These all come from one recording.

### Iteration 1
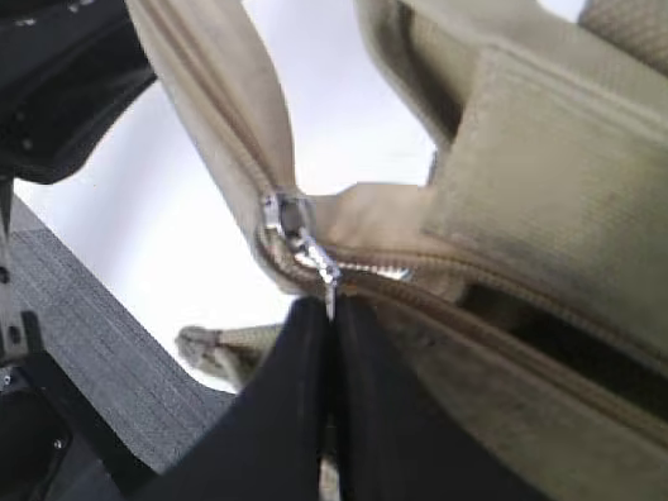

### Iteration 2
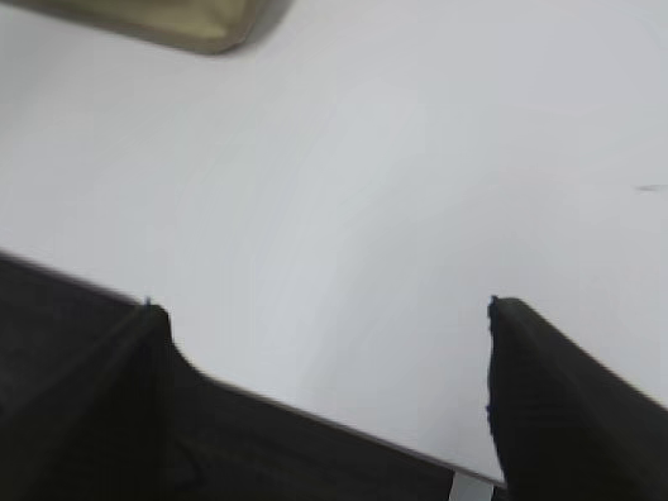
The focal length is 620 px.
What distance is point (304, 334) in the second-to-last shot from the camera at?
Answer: About 10.2 cm.
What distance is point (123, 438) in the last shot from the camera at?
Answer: Somewhere near 9.2 cm.
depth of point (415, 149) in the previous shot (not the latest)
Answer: Maybe 30.9 cm.
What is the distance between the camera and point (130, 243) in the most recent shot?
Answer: It's 34.0 cm away.
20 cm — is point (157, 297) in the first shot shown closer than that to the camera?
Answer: nope
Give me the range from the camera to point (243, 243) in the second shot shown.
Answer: About 34.0 cm.
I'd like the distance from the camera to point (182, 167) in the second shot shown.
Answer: Roughly 35.5 cm from the viewpoint.
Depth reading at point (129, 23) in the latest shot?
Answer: The depth is 37.9 cm.
